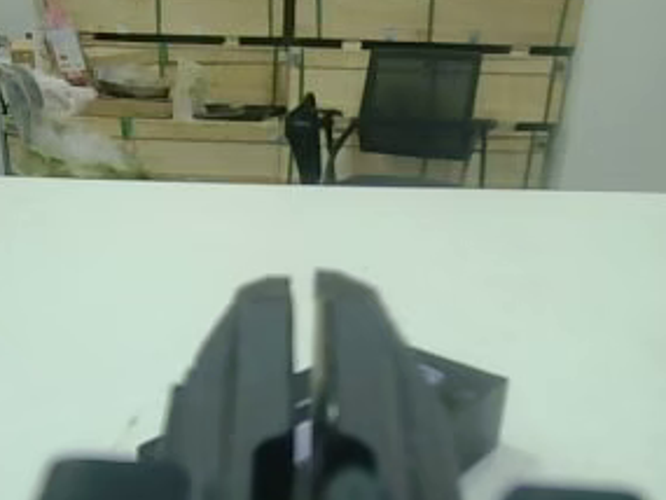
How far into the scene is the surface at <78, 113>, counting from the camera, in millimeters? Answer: Depth: 2565 millimeters.
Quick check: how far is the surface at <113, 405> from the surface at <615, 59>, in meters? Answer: Roughly 2.607 meters in a straight line.
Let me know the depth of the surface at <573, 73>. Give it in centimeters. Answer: That's 256.3 centimeters.
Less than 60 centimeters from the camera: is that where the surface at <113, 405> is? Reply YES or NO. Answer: YES
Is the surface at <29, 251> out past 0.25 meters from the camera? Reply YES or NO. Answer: YES
